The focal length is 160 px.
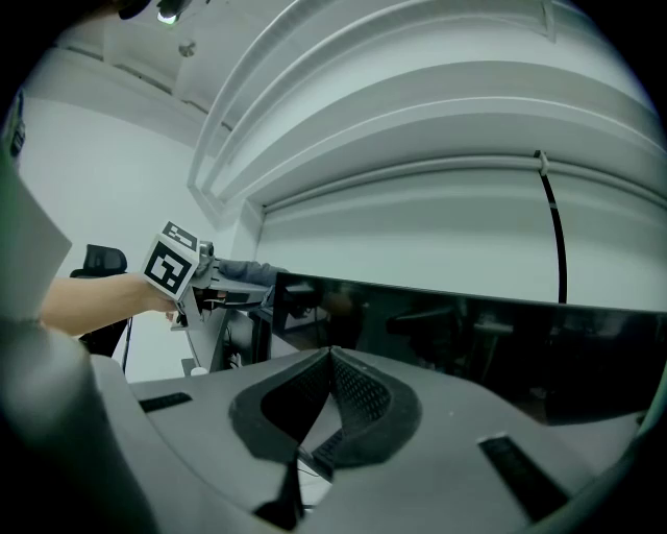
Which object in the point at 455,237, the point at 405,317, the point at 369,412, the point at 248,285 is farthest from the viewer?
the point at 455,237

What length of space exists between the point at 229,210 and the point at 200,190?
58.1 centimetres

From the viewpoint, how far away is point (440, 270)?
1.544ft

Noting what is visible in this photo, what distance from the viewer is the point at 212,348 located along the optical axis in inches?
12.28

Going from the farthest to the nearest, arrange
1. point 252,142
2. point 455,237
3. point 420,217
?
point 252,142 → point 420,217 → point 455,237

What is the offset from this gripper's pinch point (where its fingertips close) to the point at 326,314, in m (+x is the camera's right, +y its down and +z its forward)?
(-0.002, 0.004, 0.084)

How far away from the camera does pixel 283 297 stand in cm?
24.2

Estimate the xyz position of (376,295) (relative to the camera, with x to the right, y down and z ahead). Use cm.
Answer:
(4.4, 2.8, 15.7)

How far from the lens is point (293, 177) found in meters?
0.834

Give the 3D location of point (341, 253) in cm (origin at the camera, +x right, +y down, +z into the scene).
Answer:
(3.4, -6.7, 72.1)

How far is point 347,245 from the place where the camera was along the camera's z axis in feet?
2.330

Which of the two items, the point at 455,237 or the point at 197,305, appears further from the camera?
the point at 455,237

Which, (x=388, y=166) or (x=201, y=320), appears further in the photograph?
(x=388, y=166)

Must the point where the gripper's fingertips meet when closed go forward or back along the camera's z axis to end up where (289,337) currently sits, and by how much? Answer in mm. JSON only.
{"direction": "forward", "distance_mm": 120}

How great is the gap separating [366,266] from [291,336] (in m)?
0.473

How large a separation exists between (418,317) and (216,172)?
5.689ft

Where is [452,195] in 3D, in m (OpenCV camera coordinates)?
(0.440, -0.271, 0.472)

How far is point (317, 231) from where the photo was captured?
0.845 meters

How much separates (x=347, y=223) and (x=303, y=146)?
0.549 metres

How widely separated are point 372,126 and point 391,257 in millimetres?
522

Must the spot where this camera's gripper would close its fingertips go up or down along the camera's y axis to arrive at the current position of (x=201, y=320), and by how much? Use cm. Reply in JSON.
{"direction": "down", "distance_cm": 2.5}

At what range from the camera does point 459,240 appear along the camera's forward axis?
0.446 m

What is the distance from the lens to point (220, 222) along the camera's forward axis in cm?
153.1

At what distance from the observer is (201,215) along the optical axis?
1.437 metres

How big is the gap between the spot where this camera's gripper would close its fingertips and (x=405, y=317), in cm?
8.1

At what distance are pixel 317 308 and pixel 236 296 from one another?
0.409 feet

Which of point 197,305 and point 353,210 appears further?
point 353,210
